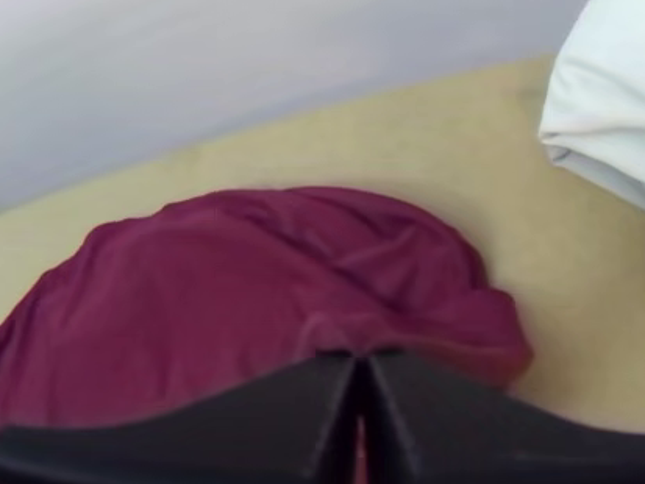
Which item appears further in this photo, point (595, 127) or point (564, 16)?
point (564, 16)

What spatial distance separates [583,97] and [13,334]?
0.492 meters

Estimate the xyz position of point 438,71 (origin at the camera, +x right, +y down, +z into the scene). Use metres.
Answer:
(0.116, -0.173, 0.515)

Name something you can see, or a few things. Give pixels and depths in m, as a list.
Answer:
- maroon cloth [242,288]: 0.360 m

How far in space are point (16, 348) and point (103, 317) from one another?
0.116 meters

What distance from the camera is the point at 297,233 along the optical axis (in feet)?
1.192

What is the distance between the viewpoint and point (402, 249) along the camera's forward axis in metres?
0.327

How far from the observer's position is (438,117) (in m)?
0.401

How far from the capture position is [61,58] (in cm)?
48.4

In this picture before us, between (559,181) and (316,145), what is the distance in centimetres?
19.5

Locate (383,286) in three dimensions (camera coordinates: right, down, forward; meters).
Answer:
(0.037, 0.027, 0.323)

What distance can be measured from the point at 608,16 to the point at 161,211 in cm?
35.5

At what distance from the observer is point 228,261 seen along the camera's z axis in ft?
1.223

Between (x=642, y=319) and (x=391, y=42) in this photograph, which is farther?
(x=391, y=42)

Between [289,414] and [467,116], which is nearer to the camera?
[289,414]

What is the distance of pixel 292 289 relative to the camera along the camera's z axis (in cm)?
34.3

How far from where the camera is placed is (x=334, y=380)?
78mm

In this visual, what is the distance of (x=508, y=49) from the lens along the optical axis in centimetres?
48.9
